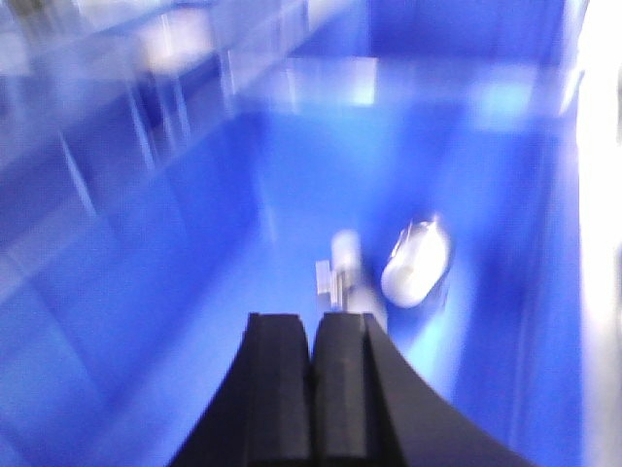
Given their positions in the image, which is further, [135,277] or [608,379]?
[135,277]

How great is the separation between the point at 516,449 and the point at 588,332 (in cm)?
6.7

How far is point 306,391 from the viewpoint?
0.085m

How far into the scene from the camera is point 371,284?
1.277 ft

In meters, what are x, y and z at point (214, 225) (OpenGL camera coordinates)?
(-0.088, -0.006, -0.438)

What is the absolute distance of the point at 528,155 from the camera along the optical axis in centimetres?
39.8

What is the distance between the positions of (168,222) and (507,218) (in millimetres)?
302

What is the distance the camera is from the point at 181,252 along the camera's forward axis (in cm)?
42.4

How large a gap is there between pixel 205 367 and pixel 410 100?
0.306 metres

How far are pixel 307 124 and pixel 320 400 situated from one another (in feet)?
1.426

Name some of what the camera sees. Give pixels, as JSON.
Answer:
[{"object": "blurred valve", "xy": [414, 261]}]

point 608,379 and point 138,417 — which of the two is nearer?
point 608,379

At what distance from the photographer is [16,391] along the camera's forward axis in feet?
0.936

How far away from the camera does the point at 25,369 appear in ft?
0.949

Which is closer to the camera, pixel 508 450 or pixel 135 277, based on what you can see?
pixel 508 450

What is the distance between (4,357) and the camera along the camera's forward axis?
0.270 meters

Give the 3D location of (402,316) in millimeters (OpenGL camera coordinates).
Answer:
(73, -77, -376)

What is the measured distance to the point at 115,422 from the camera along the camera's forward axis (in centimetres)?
36.9
